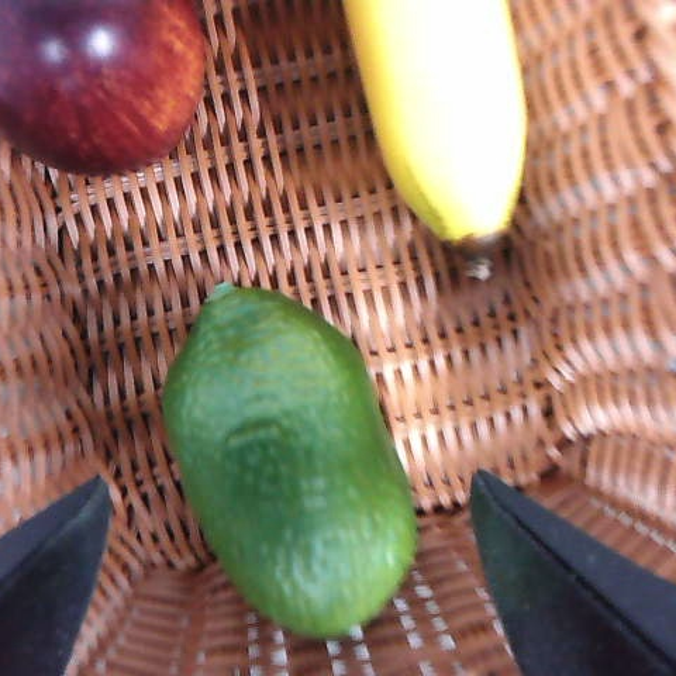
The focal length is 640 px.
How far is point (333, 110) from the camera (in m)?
0.194
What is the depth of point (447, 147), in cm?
15.5
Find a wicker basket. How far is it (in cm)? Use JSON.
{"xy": [620, 354], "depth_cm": 16.3}
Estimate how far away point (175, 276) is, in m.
0.196
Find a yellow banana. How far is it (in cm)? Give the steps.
Pixel: (444, 106)
Edges: (380, 146), (526, 118)
Span in pixels = √((526 - 380)² + (146 - 118)²) = 149 px
Real span ≈ 3.6 cm
Depth = focal length · real span / span in pixels = 640 · 3.6 / 149 = 15.5 cm
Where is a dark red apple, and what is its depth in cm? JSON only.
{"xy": [64, 78], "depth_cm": 14.1}
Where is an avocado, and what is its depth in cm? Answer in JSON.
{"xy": [285, 458], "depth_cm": 13.9}
